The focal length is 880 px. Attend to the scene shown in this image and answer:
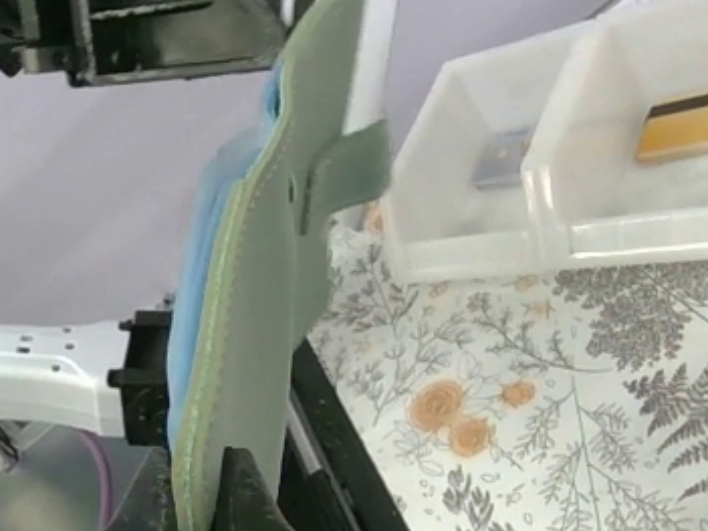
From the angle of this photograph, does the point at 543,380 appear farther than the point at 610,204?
No

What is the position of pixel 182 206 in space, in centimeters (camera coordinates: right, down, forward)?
(-16.8, -5.7, 84.1)

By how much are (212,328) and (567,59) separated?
57.7cm

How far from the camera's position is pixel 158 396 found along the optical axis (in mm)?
512

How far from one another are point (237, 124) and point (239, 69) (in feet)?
1.75

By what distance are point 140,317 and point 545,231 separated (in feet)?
0.84

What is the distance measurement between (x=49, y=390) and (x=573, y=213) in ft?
1.11

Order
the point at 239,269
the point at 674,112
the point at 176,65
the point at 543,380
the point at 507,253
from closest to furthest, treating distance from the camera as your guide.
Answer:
the point at 239,269
the point at 176,65
the point at 543,380
the point at 507,253
the point at 674,112

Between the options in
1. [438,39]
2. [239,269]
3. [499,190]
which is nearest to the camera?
[239,269]

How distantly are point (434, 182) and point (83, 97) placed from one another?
31.9 centimetres

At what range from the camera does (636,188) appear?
615mm

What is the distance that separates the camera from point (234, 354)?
5.10 inches

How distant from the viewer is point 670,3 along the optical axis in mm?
606

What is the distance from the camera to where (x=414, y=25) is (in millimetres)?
841

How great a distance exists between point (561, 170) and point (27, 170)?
0.47 metres

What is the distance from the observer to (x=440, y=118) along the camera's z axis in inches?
26.93

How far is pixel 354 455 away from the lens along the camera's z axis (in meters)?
0.59

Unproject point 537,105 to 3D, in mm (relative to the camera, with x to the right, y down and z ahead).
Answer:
(132, -117, 700)

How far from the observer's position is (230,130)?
821 mm

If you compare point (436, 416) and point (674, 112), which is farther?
point (674, 112)

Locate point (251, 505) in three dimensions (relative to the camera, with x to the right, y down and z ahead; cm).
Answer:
(-1.3, 3.1, 10.9)

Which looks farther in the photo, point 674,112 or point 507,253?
point 674,112

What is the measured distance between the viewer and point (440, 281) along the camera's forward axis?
66.5 cm
